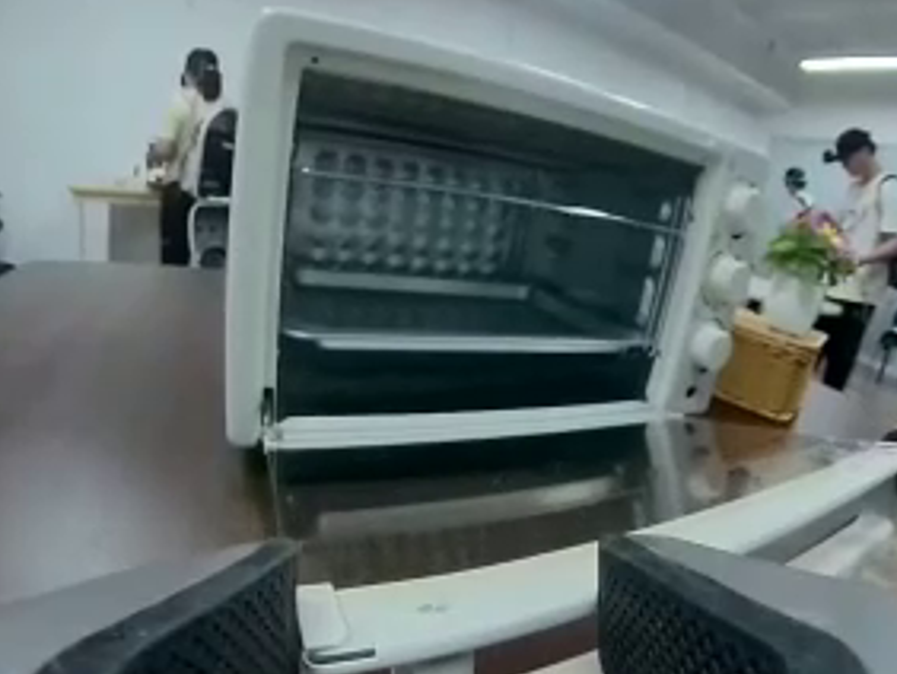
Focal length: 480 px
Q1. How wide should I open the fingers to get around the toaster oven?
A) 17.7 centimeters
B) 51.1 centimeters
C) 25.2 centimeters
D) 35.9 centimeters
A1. C

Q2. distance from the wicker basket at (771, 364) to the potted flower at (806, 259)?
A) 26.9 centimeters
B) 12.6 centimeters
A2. B

